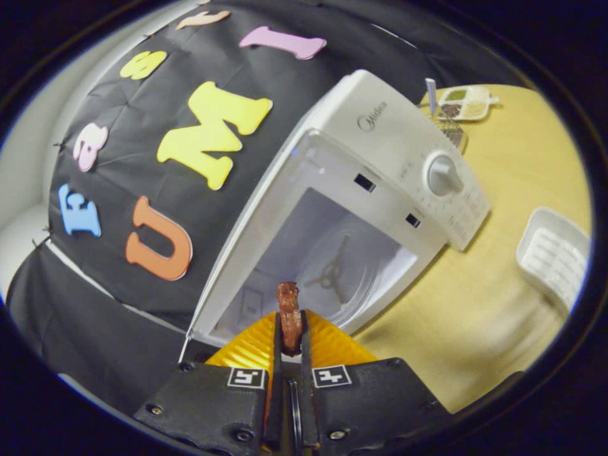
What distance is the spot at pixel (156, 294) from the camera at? 65.3 cm
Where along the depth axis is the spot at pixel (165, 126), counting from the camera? 48.9 cm
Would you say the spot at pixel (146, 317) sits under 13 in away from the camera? no
